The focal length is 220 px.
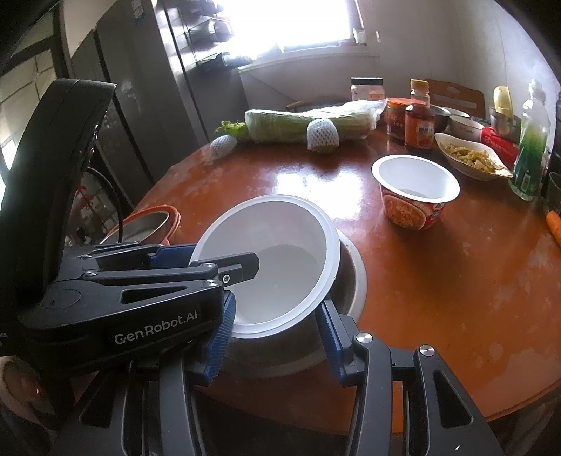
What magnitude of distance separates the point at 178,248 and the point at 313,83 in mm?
1410

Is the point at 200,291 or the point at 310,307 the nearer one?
the point at 200,291

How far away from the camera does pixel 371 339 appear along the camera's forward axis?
0.075 m

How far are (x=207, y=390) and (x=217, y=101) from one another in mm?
1232

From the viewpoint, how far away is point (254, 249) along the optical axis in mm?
184

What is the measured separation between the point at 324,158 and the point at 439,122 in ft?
1.181

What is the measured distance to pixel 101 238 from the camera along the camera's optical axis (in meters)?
1.311

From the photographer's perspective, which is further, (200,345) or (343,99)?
(343,99)

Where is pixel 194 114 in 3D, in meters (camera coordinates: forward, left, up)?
(0.833, 0.388, 0.581)

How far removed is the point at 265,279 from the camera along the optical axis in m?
0.177

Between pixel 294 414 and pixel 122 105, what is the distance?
140.2cm

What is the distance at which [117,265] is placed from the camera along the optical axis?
112 mm

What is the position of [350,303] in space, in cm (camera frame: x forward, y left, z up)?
(12.9, -4.7, -4.1)

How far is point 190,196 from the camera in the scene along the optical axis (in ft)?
1.252

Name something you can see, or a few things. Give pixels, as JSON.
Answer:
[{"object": "steel bowl", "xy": [345, 281]}]

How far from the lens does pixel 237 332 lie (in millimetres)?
107

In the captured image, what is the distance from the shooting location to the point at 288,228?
0.173m
